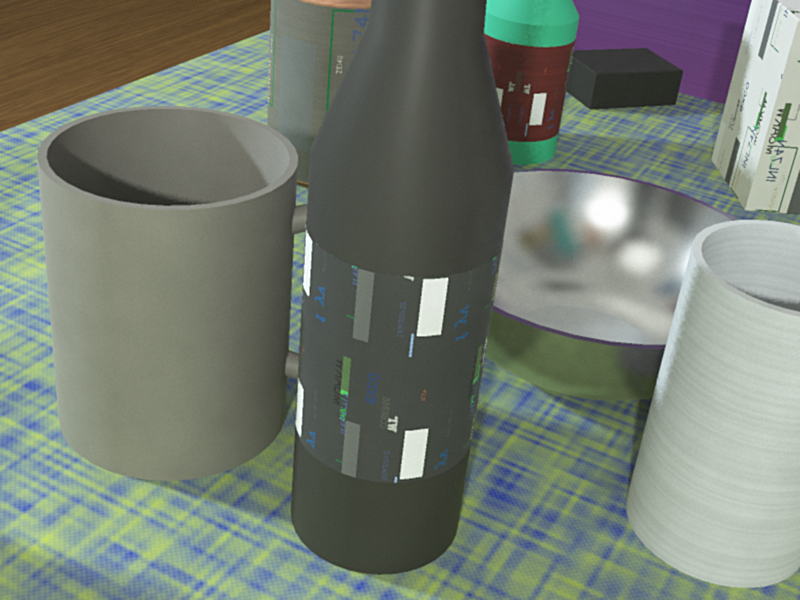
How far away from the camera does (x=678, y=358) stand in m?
0.361

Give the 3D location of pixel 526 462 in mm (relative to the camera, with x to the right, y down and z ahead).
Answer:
(49, 63, 426)

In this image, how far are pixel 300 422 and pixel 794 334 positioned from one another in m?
0.156

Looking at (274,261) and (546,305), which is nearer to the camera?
(274,261)

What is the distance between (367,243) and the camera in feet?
1.005

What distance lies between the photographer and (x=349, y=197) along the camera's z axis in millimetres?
303

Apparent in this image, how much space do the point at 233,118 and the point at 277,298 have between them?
0.074 m

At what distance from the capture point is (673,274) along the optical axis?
0.524m

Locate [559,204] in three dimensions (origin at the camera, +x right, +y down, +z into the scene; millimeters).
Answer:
(78, -47, 541)

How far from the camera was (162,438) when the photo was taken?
388mm

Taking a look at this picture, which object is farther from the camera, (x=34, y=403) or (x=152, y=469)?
(x=34, y=403)

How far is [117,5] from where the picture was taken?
3.864 metres

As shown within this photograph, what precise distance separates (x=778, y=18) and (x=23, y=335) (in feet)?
1.428

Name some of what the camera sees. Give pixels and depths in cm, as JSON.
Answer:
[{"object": "mug", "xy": [170, 286], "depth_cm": 35.7}]

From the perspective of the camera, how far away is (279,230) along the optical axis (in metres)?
0.375

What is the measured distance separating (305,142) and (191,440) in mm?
252

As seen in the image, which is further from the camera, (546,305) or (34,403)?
(546,305)

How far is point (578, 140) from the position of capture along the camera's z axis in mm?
718
